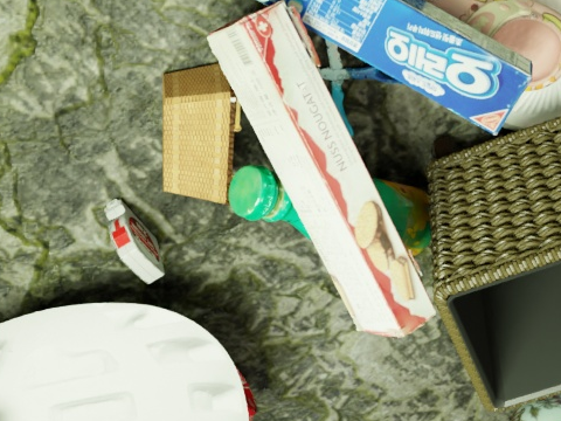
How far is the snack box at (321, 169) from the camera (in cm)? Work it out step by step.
Opposite edges: (247, 16), (406, 335)
Physical size ≈ 27.7 cm
Apparent size = √((406 − 247)² + (335 − 16)²) = 356 px
Focal length ≈ 1070 px
Distance = focal length × physical size ÷ apparent size = 1070 × 27.7 ÷ 356 = 83.3 cm
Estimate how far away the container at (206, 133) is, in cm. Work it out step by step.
Opposite edges: (213, 62), (213, 202)
Physical size ≈ 11.6 cm
Apparent size = 202 − 62 = 140 px
Distance = focal length × physical size ÷ apparent size = 1070 × 11.6 ÷ 140 = 88.7 cm
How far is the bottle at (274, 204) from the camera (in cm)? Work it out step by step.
Opposite edges: (228, 189), (431, 223)
Physical size ≈ 17.9 cm
Apparent size = √((431 − 228)² + (223 − 189)²) = 206 px
Distance = focal length × physical size ÷ apparent size = 1070 × 17.9 ÷ 206 = 93.0 cm
